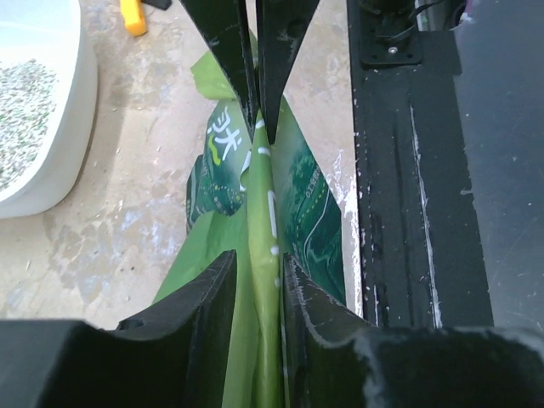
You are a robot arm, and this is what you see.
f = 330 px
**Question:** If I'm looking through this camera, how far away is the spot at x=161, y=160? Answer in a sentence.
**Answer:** Looking through the camera, the spot at x=161, y=160 is about 37.0 cm away.

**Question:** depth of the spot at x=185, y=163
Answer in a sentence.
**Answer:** The distance between the lens and the spot at x=185, y=163 is 36.7 cm.

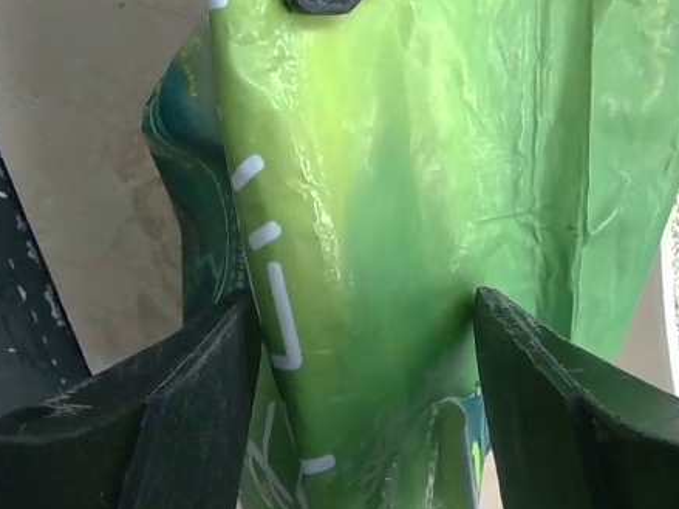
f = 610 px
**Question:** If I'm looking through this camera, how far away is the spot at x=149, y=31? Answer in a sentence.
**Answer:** Looking through the camera, the spot at x=149, y=31 is about 25.4 cm away.

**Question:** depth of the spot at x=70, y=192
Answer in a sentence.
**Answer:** The distance between the lens and the spot at x=70, y=192 is 25.2 cm.

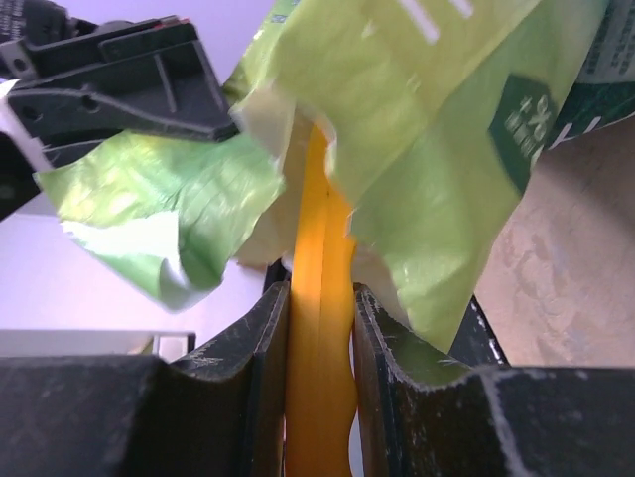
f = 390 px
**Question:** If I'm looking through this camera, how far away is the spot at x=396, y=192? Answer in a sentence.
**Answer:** Looking through the camera, the spot at x=396, y=192 is about 11.5 cm away.

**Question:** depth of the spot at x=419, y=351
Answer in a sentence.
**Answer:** The distance between the lens and the spot at x=419, y=351 is 8.3 cm.

